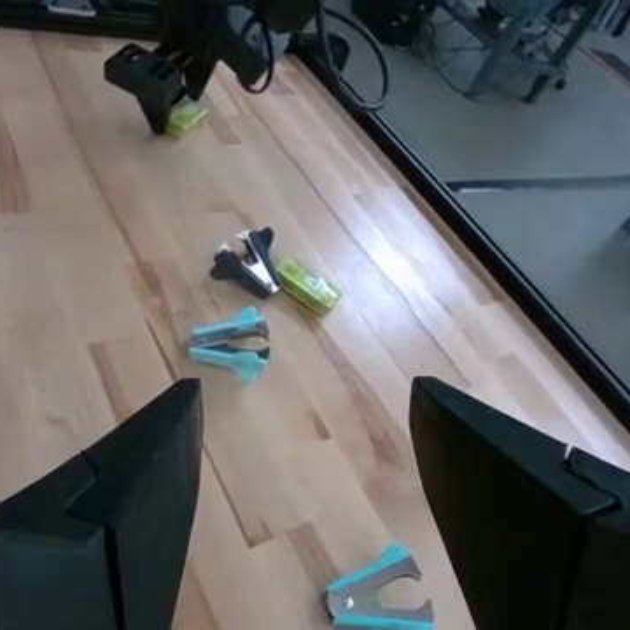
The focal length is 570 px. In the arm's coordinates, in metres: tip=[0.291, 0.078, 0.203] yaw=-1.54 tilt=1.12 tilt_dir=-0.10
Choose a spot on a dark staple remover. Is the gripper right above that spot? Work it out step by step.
Dark staple remover: pixel (249, 261)
Where the gripper would land: below the picture
Error right in the picture ≈ 0.029 m
Error up in the picture ≈ 0.270 m
Picture right, in the arm's axes = (cos(yaw), sin(yaw)) = (cos(-1.54), sin(-1.54)) = (0.031, -1.000)
Picture up, in the arm's axes = (-sin(yaw), cos(yaw)) = (1.000, 0.031)
Move = error right × picture right + error up × picture up = 0.029 × (0.031, -1.000) + 0.270 × (1.000, 0.031) = (0.271, -0.021) m
Goal = tip + move = (0.291, 0.078) + (0.271, -0.021) = (0.562, 0.057) m
Length of the move = √(0.271² + (-0.021)²) = 0.272 m
Lined up (within 0.02 m)? 0.272 ≥ 0.02, so no
